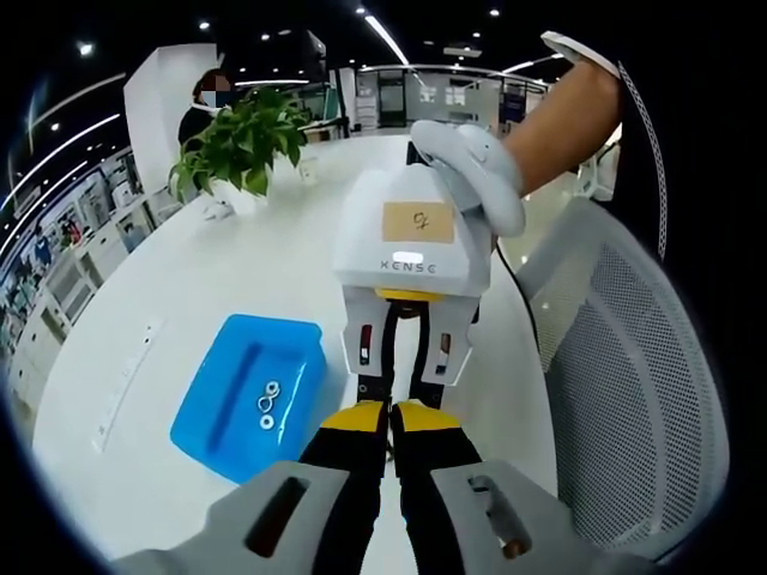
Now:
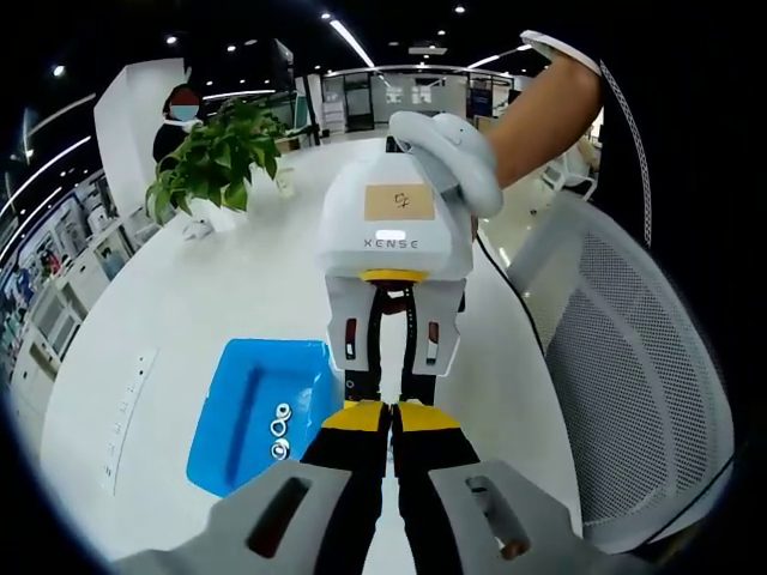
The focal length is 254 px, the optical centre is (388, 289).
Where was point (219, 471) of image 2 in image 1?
[203, 438]
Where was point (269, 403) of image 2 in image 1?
[259, 379]
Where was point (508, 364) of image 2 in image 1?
[504, 370]
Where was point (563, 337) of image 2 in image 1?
[567, 348]
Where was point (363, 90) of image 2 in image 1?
[397, 87]
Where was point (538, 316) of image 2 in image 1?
[542, 323]
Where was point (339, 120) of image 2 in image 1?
[371, 115]
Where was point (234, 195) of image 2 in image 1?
[254, 180]
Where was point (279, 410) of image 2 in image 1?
[269, 387]
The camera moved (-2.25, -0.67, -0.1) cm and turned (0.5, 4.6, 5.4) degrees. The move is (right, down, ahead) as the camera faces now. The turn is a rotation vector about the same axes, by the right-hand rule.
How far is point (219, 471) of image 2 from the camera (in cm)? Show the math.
In image 1: (203, 438)
Lens distortion: too large to triangulate
Depth ≈ 15.8 cm
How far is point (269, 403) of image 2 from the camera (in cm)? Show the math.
In image 1: (259, 379)
Lens distortion: too large to triangulate
Depth ≈ 23.3 cm
